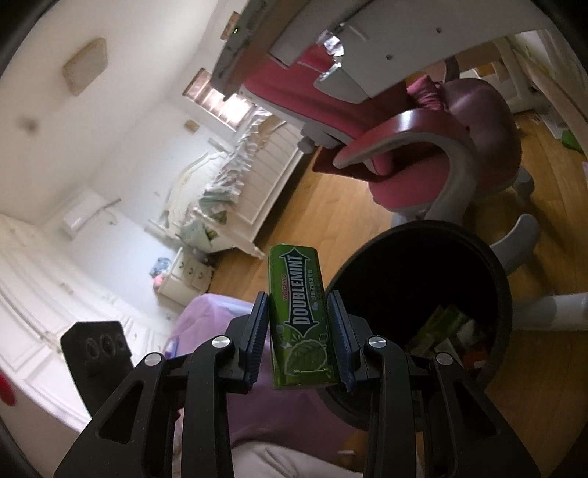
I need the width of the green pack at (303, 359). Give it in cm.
2.9 centimeters
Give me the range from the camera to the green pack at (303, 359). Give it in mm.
96 millimeters
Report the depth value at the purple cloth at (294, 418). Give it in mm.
352 millimeters
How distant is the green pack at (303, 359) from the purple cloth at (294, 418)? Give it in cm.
38.4 centimeters
